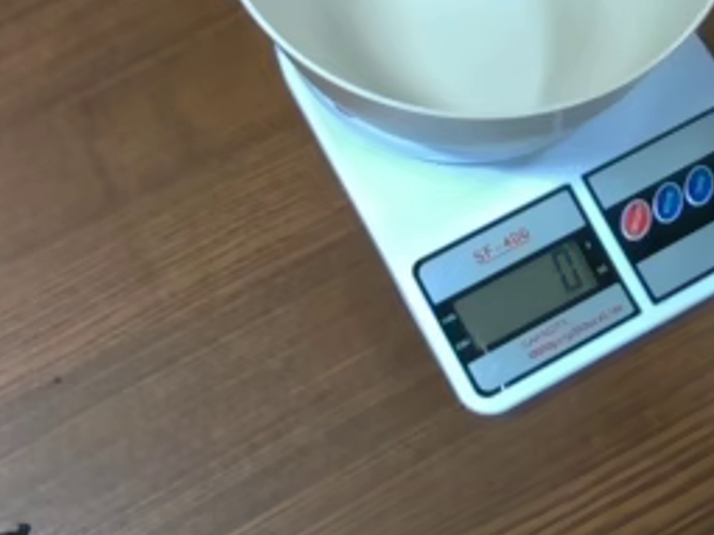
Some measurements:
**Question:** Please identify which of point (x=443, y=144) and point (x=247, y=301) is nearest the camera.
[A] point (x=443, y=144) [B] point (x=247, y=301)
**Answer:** A

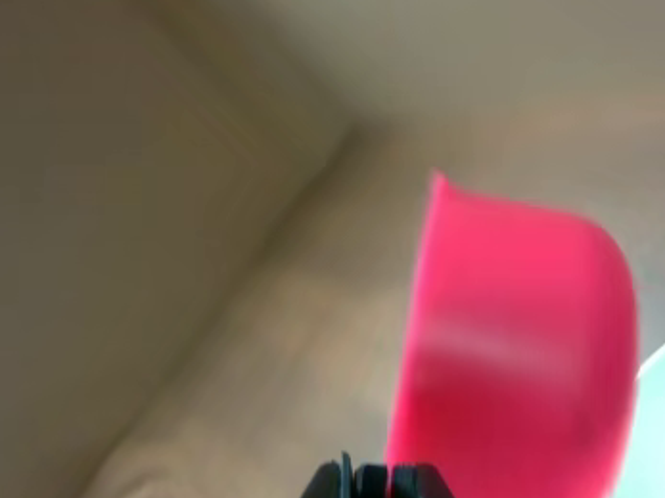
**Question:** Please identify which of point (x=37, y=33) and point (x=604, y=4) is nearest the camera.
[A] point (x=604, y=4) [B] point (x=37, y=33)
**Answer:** A

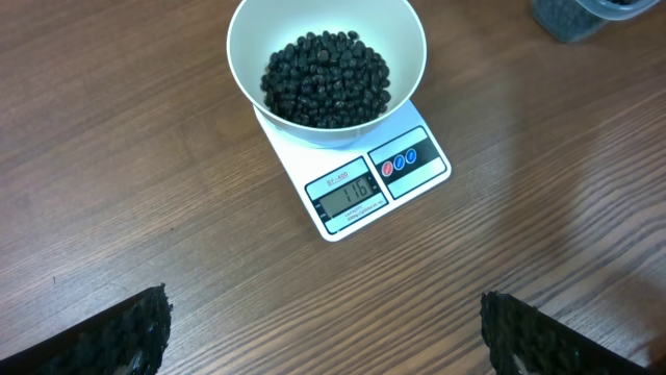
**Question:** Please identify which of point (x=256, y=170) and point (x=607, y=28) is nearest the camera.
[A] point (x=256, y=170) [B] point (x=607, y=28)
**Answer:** A

